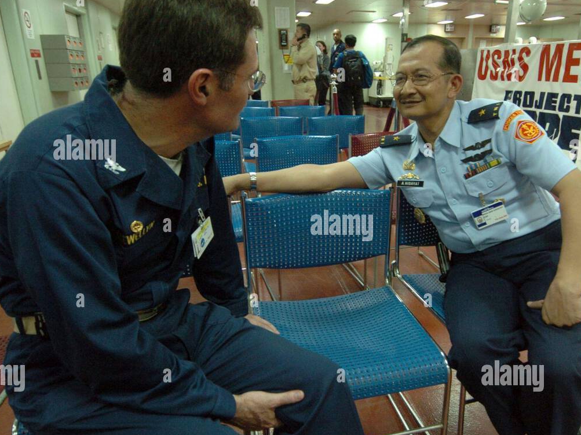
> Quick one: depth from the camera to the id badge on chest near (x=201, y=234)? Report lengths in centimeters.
103.7 cm.
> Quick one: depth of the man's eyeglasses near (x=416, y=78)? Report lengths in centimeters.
131.4 cm.
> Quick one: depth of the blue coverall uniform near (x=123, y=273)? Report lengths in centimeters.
89.6 cm.
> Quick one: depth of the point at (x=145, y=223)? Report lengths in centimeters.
87.5 cm.
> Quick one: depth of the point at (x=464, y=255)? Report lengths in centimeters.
137.2 cm.
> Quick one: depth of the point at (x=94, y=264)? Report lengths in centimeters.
78.1 cm.
